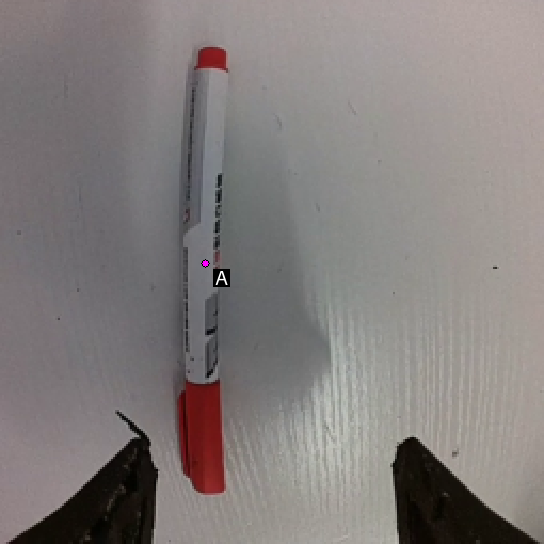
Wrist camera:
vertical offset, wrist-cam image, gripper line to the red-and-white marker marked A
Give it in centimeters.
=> Up: 3.3 cm.
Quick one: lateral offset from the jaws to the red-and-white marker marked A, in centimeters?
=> Left: 2.3 cm.
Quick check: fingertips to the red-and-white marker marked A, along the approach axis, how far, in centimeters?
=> 4.5 cm.
